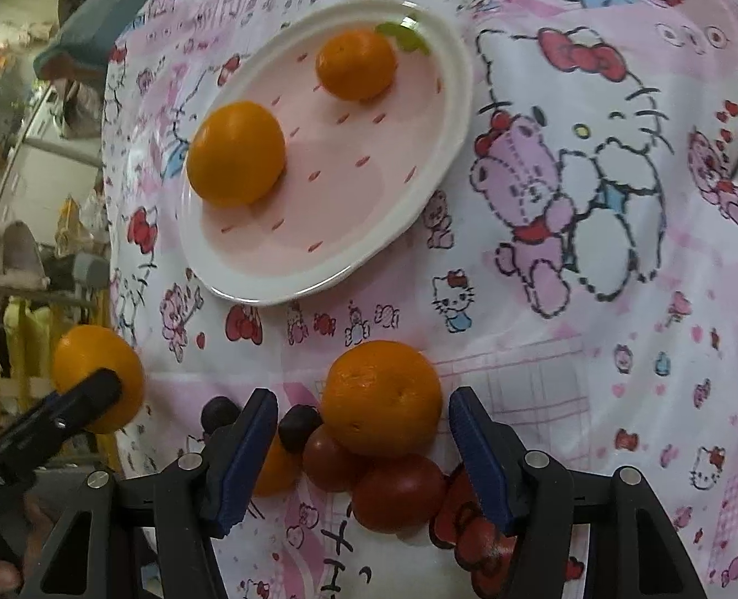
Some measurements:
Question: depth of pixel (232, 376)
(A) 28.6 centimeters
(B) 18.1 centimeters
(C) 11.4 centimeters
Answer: B

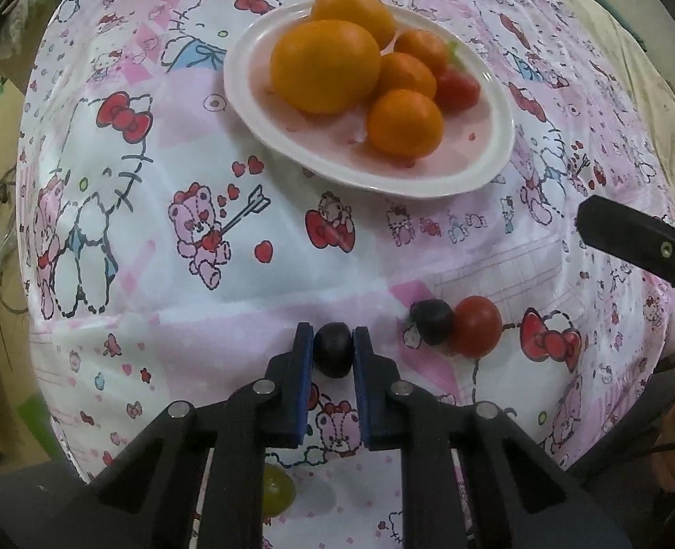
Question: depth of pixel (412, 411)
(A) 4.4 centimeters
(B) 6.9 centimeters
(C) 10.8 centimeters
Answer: B

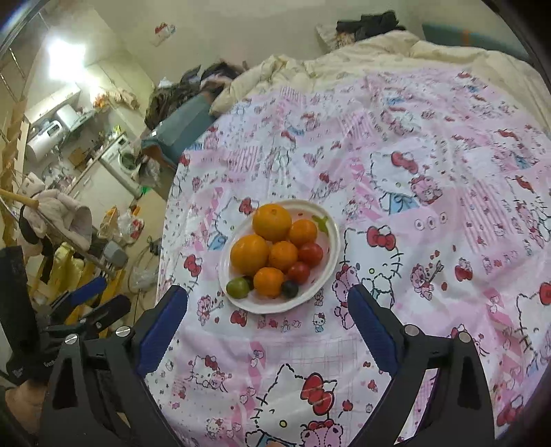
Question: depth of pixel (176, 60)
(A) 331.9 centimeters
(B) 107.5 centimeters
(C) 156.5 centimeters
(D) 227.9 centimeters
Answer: B

